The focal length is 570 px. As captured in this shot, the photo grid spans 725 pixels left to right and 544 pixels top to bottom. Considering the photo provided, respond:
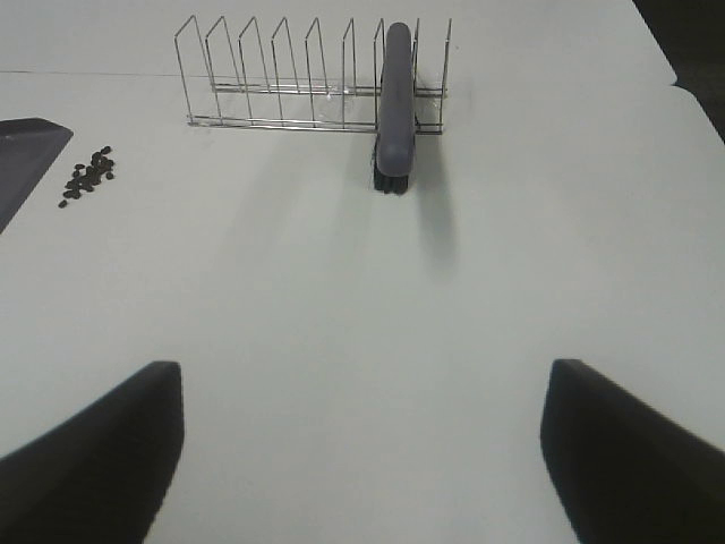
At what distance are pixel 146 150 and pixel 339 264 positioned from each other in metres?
0.28

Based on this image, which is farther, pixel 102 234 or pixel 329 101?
pixel 329 101

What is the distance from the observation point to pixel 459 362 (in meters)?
0.42

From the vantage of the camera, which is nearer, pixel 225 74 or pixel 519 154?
pixel 519 154

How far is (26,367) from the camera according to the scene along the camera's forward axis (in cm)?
42.8

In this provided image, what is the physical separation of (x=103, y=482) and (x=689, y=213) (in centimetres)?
57.4

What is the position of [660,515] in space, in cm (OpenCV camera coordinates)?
(4.2, 3.7, 8.0)

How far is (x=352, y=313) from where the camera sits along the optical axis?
0.46m

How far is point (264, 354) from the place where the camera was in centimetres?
43.3

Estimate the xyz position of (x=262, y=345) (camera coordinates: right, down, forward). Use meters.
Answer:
(-0.078, 0.072, 0.439)

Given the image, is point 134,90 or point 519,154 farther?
point 134,90

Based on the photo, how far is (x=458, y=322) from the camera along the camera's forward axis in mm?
451

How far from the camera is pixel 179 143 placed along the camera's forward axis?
64.2 centimetres

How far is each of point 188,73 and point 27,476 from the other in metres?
0.76

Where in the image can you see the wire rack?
(307, 81)

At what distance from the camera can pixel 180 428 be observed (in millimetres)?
114

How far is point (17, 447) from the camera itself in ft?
1.25

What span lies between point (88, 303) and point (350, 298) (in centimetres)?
21.7
